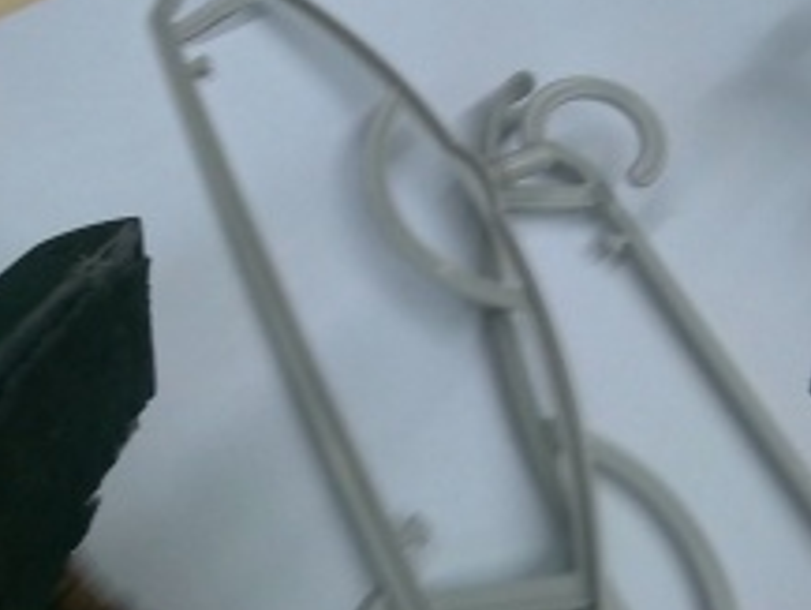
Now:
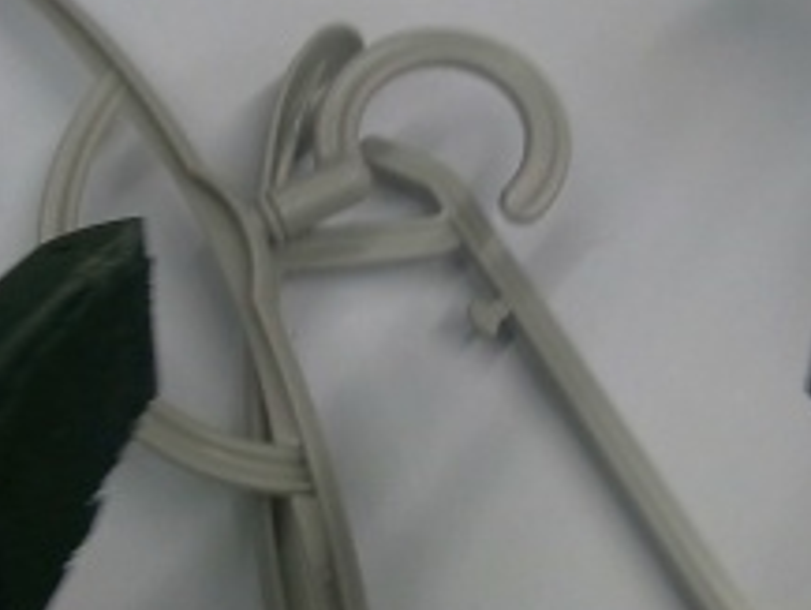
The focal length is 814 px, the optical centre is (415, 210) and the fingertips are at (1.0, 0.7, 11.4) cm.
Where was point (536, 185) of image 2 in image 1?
[649, 166]
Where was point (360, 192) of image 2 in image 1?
[544, 165]
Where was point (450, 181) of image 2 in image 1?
[590, 167]
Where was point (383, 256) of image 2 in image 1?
[551, 205]
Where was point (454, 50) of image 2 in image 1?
[596, 90]
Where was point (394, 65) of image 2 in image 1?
[561, 97]
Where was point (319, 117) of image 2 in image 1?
[525, 119]
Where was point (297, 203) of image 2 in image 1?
[513, 165]
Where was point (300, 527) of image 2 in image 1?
[517, 330]
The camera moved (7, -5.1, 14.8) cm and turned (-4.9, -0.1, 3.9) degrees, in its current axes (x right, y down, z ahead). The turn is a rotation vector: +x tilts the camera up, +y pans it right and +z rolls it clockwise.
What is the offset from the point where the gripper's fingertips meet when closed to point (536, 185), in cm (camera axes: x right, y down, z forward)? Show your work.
In image 1: (649, 166)
Lens distortion: small
Corrected for the turn = (649, 166) rotated by (4.9, 0.1, -3.9) degrees = (647, 80)
Parallax in x = 647 - 536 = 111 px
Pixels from centre = 647 - 415 = 232 px
Depth = (focal length · move right - pixels from centre · move ahead) / parallax = (814 · 7 - 232 · 14.8) / 111 = (5698 - 3433.6) / 111 = 2264.4 / 111 = 20.4 cm
Right of the camera = (x - centre x) · depth / focal length = (536 - 415) · 20.4 / 814 = 3.0 cm
Down from the camera = (y - centre y) · depth / focal length = (185 - 210) · 20.4 / 814 = -0.6 cm
From the fingertips = (right, down, depth) - fingertips = (3.0, -0.6, 20.4) - (1.0, 0.7, 11.4) = (2.0, -1.3, 9.0) cm
Between the fingers? no
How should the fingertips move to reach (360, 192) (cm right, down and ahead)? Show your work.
In image 1: (544, 165)
Lens distortion: small
Corrected for the turn = (544, 165) rotated by (4.9, 0.1, -3.9) degrees = (541, 86)
Parallax in x = 541 - 360 = 181 px
Pixels from centre = 541 - 415 = 126 px
Depth = (focal length · move right - pixels from centre · move ahead) / parallax = (814 · 7 - 126 · 14.8) / 181 = (5698 - 1864.8) / 181 = 3833.2 / 181 = 21.2 cm
Right of the camera = (x - centre x) · depth / focal length = (360 - 415) · 21.2 / 814 = -1.4 cm
Down from the camera = (y - centre y) · depth / focal length = (192 - 210) · 21.2 / 814 = -0.5 cm
From the fingertips = (right, down, depth) - fingertips = (-1.4, -0.5, 21.2) - (1.0, 0.7, 11.4) = (-2.4, -1.2, 9.8) cm
Between the fingers? no
